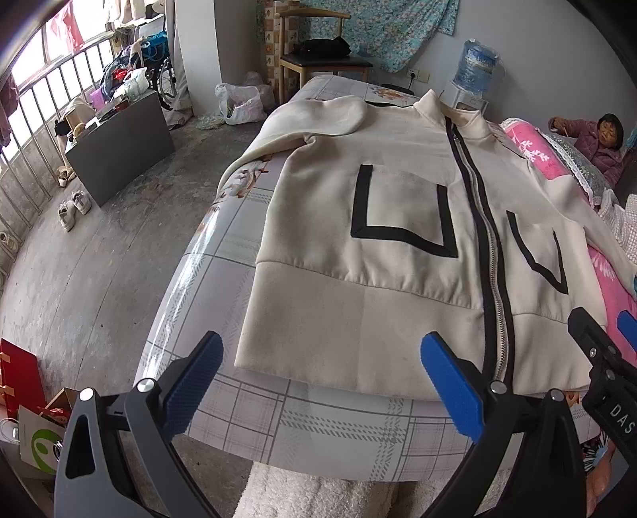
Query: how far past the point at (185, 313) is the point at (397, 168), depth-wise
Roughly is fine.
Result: 100 mm
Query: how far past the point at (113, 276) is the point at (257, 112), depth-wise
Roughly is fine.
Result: 464 mm
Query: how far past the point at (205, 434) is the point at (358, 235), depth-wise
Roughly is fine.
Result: 82 mm
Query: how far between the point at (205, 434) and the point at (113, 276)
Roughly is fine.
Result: 893 mm
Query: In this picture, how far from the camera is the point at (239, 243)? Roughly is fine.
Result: 218 mm
